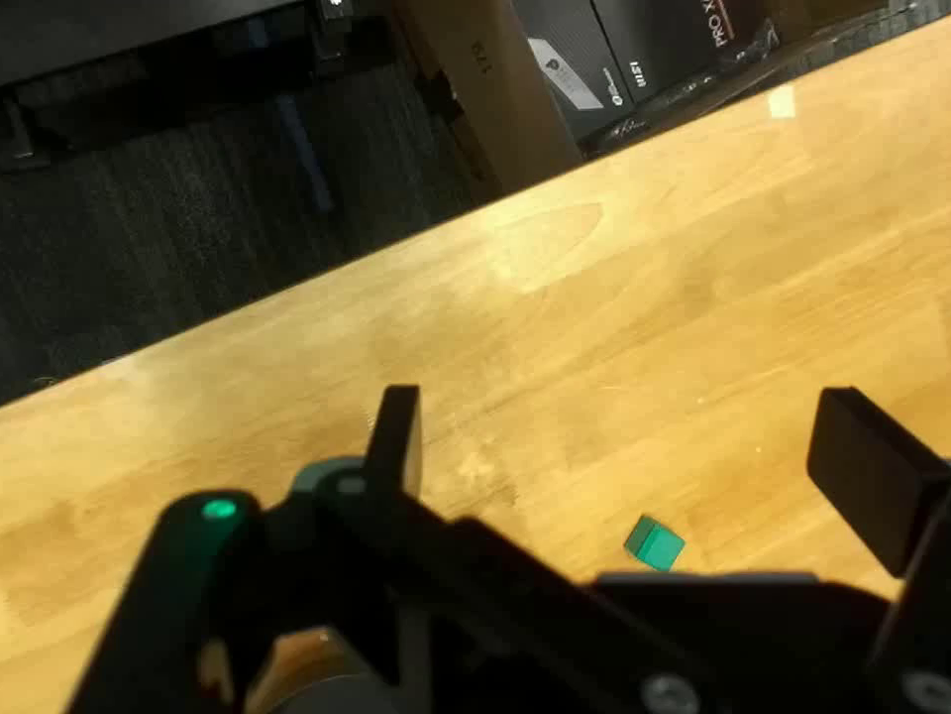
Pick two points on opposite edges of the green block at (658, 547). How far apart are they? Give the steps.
Physical size: about 4.5 cm
Opposite edges: (632, 529), (676, 560)
Apparent size = sqrt((676 - 632)^2 + (560 - 529)^2) = 54 px
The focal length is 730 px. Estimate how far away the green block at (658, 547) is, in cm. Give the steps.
Depth = focal length * physical size / apparent size = 730 * 4.5 / 54 = 60.8 cm
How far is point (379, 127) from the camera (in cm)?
138.1
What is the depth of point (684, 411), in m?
0.601
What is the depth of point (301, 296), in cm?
51.1
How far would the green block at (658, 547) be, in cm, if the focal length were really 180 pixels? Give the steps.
Depth = focal length * physical size / apparent size = 180 * 4.5 / 54 = 15.0 cm
